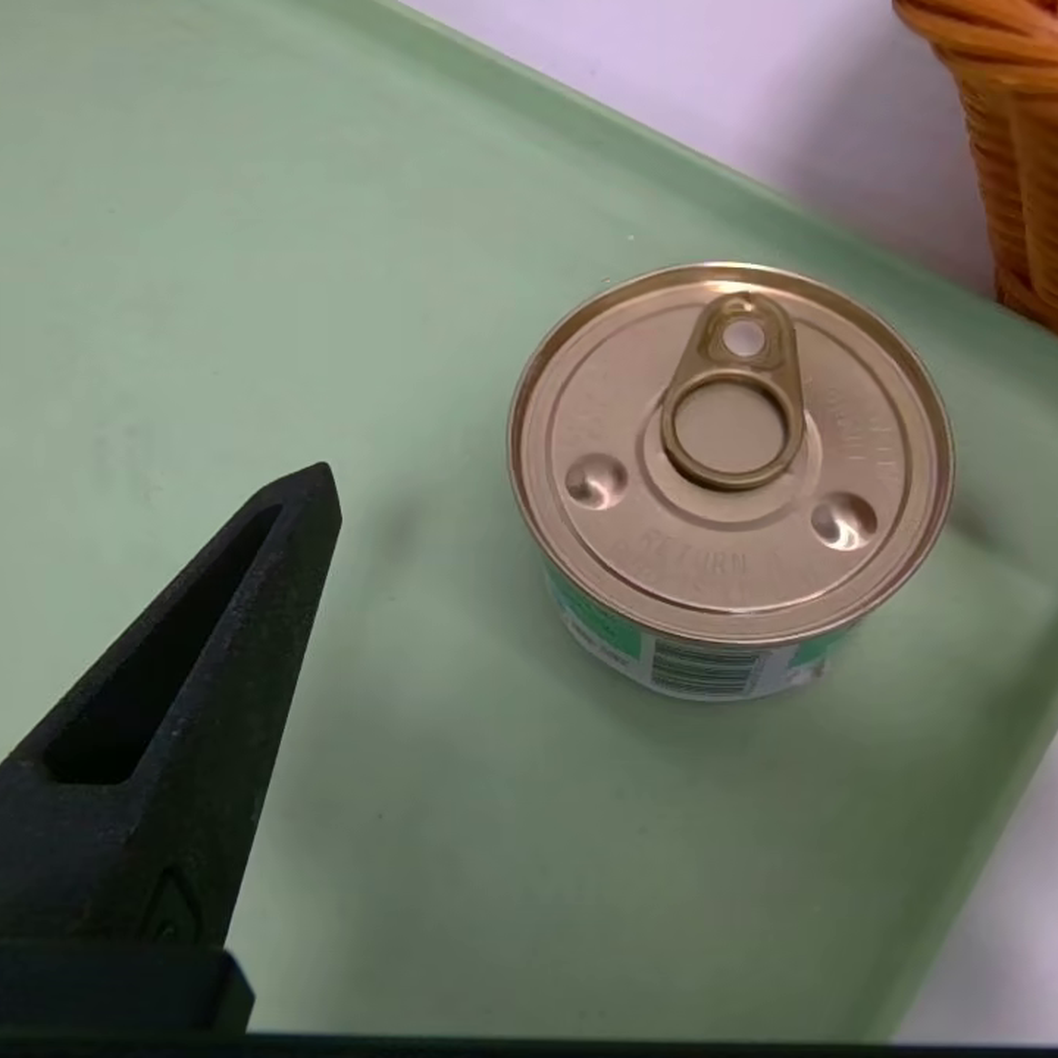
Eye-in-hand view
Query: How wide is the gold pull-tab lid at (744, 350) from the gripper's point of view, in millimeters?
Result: 20 millimeters.
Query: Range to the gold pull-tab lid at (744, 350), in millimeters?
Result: 146 millimeters.
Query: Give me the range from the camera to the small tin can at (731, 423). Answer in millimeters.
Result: 142 millimeters.
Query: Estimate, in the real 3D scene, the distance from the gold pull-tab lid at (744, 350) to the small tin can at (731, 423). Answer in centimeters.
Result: 1.3 centimeters.
